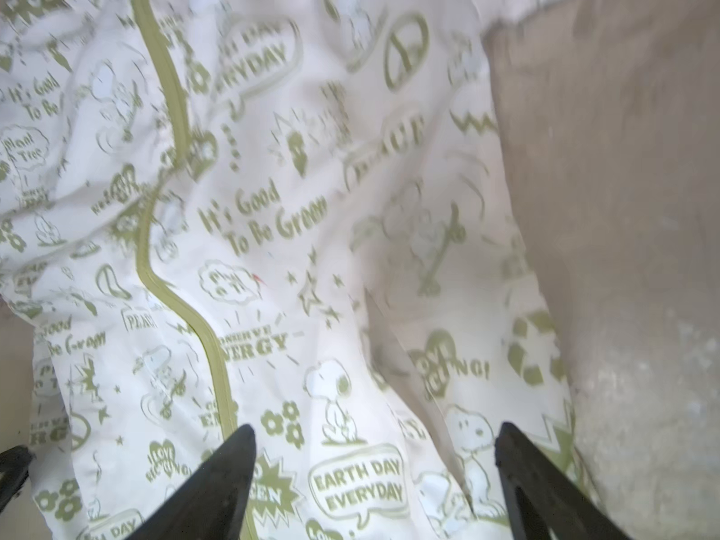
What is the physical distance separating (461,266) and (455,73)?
0.09 meters

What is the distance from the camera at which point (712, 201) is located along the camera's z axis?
0.12 m

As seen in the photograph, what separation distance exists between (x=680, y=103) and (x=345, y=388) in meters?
0.21

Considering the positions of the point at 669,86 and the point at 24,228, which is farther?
the point at 24,228

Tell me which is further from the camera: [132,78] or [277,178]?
[132,78]

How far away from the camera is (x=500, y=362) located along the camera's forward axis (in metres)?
0.15

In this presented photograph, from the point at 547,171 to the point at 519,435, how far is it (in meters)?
0.12

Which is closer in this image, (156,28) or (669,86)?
(669,86)

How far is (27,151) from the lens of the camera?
310mm

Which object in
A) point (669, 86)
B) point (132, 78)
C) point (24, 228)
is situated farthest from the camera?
point (24, 228)

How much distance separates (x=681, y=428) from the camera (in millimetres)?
129

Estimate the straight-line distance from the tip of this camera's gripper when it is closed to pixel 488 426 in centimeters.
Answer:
8.4

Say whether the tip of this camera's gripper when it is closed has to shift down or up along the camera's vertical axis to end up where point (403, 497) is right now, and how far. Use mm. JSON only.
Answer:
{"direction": "down", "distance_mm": 74}

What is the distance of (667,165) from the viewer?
129mm

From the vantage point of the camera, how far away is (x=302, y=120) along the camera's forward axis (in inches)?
7.06

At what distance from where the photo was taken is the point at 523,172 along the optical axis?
150mm

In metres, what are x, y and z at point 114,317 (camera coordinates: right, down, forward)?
(-0.210, 0.038, 0.270)

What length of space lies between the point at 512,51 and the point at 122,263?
28.5cm

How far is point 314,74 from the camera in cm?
17.6

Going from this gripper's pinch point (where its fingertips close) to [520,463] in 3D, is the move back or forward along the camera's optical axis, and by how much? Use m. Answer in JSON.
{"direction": "back", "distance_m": 0.017}

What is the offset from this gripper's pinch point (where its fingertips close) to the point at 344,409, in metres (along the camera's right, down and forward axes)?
(-0.014, 0.031, 0.096)

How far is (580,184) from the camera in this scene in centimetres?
14.1

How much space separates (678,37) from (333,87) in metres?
0.16

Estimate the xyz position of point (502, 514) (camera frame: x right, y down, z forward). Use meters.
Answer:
(0.071, 0.113, 0.147)

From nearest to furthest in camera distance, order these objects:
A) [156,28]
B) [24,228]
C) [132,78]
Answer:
[156,28]
[132,78]
[24,228]

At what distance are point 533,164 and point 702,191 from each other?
2.69 inches

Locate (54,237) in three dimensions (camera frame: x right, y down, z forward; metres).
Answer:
(-0.281, -0.028, 0.292)
